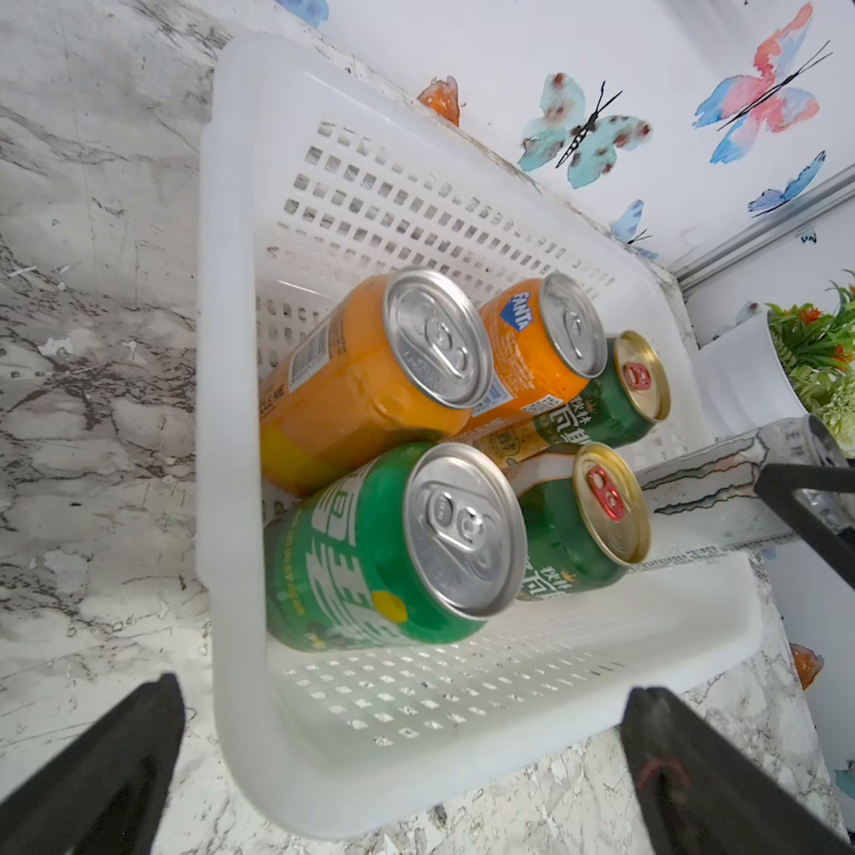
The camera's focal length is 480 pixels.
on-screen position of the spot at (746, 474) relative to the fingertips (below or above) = above
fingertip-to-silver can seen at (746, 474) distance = 8 inches
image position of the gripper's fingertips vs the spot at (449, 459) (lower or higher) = lower
